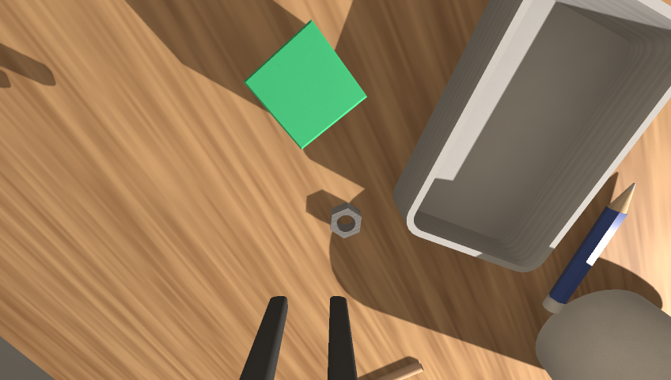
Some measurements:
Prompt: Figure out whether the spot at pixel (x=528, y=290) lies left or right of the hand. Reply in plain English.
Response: The side of the gripper that the spot at pixel (x=528, y=290) is on is the right.

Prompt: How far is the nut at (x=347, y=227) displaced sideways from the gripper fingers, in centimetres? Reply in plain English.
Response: The side offset from the fingertips to the nut at (x=347, y=227) works out to 1.6 centimetres right.

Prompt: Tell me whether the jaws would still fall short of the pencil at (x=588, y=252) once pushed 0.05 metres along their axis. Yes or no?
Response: yes

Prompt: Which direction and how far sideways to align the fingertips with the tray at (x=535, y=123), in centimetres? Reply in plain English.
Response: Laterally, the tray at (x=535, y=123) lies away from the gripper tips by 10.9 centimetres right.

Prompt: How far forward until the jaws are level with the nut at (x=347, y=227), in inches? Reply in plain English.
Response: Only counting the approach direction, the nut at (x=347, y=227) is forward of the fingertip plane by 2.7 inches.

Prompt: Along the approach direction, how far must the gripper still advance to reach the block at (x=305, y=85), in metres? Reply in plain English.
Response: Along the gripper's pointing direction, the block at (x=305, y=85) lies ahead of the fingertips by 0.040 metres.

